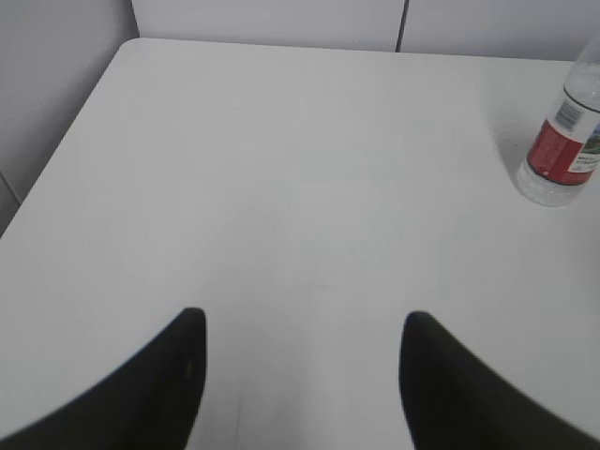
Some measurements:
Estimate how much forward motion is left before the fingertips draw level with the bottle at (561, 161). Around 275mm forward.
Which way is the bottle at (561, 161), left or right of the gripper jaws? Easy: right.
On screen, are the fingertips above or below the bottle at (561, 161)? In the picture, the fingertips are below the bottle at (561, 161).
